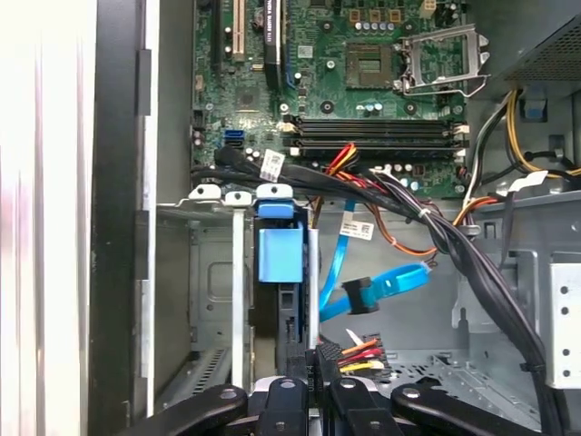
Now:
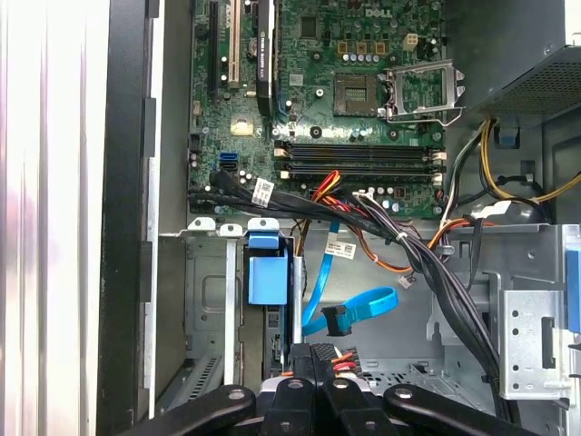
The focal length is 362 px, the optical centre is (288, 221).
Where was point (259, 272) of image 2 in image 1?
[270, 245]
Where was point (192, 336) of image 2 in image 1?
[198, 327]
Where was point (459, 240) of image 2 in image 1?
[484, 220]
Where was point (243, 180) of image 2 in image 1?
[250, 158]
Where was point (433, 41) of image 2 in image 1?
[453, 6]
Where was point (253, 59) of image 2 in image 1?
[259, 30]
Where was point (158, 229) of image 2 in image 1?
[156, 198]
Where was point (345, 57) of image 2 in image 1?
[357, 26]
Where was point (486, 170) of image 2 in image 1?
[513, 143]
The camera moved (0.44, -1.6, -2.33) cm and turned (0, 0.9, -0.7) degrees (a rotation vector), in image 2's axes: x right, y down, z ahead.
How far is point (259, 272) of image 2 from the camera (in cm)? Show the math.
In image 1: (270, 245)
Lens distortion: small
With the camera's turn undone = (270, 245) rotated by (0, -0.9, 0.7) degrees = (264, 245)
Shift in y = 245 - 272 = -27 px
Pixels from centre = 245 - 221 = 24 px
Depth = (focal length · move down - pixels from centre · move ahead) / shift = (362 · (-1.6) - 24 · (-2.33)) / (-27) = (-579.2 - (-55.92)) / (-27) = -523.28 / (-27) = 19.4 cm
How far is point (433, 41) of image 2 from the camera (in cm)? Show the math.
In image 1: (453, 6)
Lens distortion: small
With the camera's turn undone = (453, 6) rotated by (0, -0.9, 0.7) degrees = (449, 9)
Shift in y = 9 - 41 = -32 px
Pixels from centre = 9 - 221 = -212 px
Depth = (focal length · move down - pixels from centre · move ahead) / shift = (362 · (-1.6) - (-212) · (-2.33)) / (-32) = (-579.2 - 493.96) / (-32) = -1073.16 / (-32) = 33.5 cm
